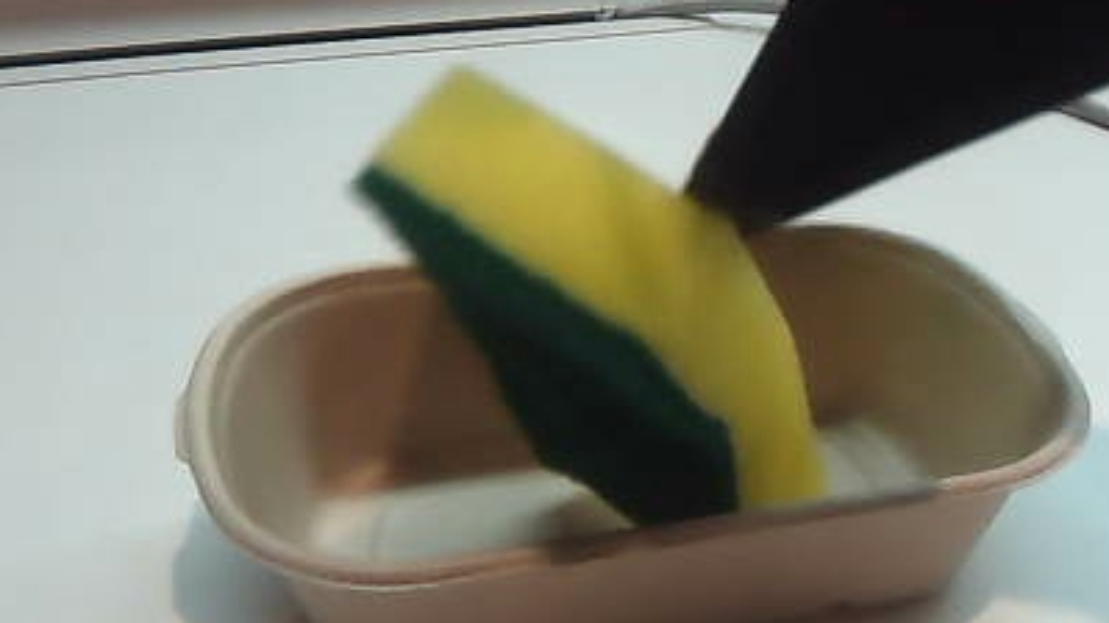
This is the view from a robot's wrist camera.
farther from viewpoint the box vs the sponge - The box.
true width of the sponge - 52 millimetres.
